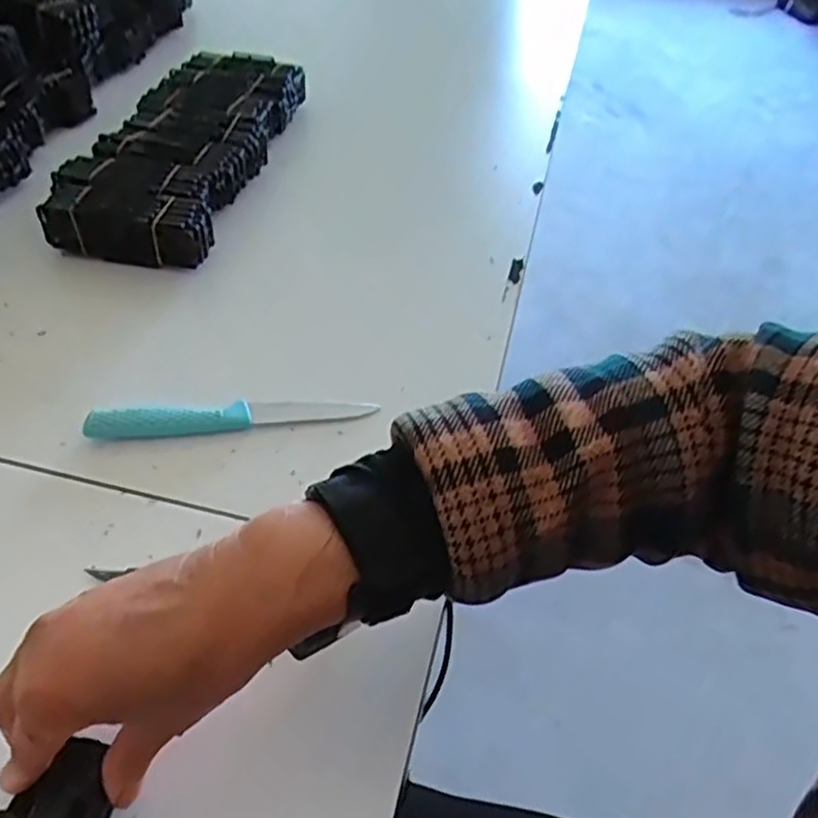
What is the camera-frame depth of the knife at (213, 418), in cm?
47.3
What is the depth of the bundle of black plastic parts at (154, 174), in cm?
68.8
